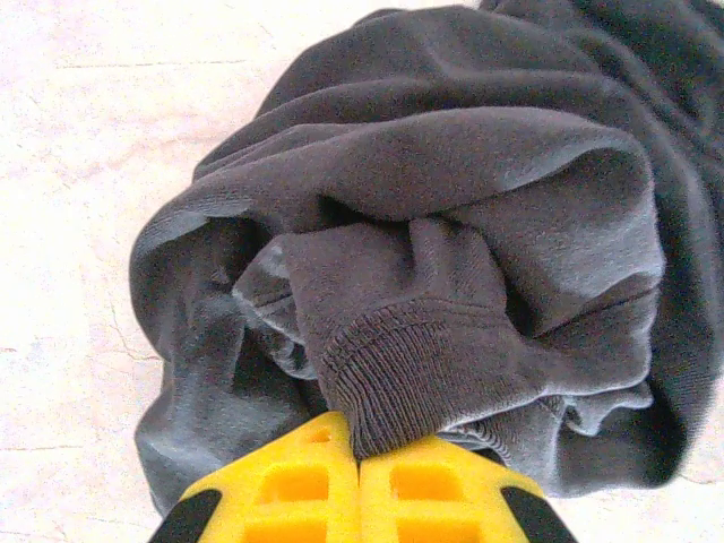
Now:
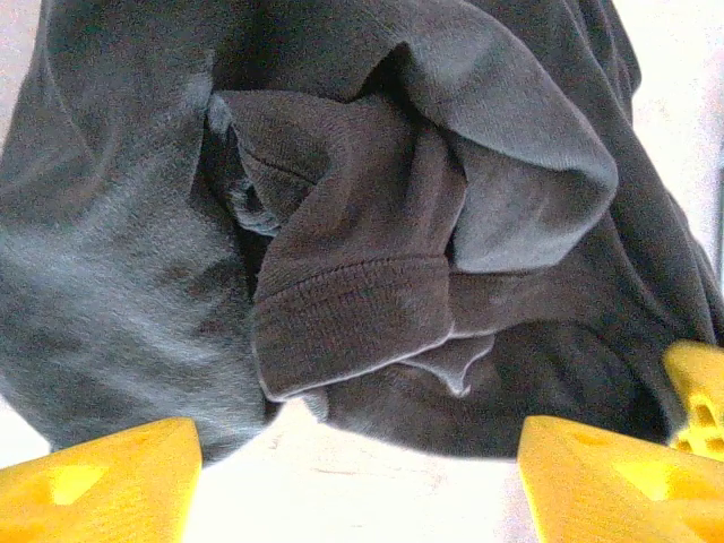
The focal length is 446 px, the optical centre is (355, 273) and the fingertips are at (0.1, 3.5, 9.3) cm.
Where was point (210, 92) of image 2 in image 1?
[229, 294]
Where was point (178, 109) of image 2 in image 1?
[202, 328]
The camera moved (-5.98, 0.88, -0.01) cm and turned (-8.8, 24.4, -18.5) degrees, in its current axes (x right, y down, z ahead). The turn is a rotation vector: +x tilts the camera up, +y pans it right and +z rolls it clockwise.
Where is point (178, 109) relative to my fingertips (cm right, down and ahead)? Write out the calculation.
Same point in image 1: (202, 328)
Lens distortion: small
Without the rotation = (202, 328) rotated by (8.8, -24.4, 18.5) degrees = (-64, 161)
Parallax in x = -64 − 178 = -242 px
Pixels from centre = -64 − 355 = -419 px
Depth = (focal length × move right − pixels from centre × move ahead) ÷ parallax = (446 × (-5.98) − (-419) × (-0.01)) ÷ (-242) = (-2667.08 − 4.19) ÷ (-242) = -2671.27 ÷ (-242) = 11.0 cm
Right of the camera = (x − centre x) × depth ÷ focal length = (178 − 355) × 11.0 ÷ 446 = -4.4 cm
Down from the camera = (y − centre y) × depth ÷ focal length = (109 − 273) × 11.0 ÷ 446 = -4.0 cm
Offset = (right, down, depth) − fingertips = (-4.4, -4.0, 11.0) − (0.1, 3.5, 9.3) = (-4.5, -7.5, 1.7) cm
Between the fingers? no
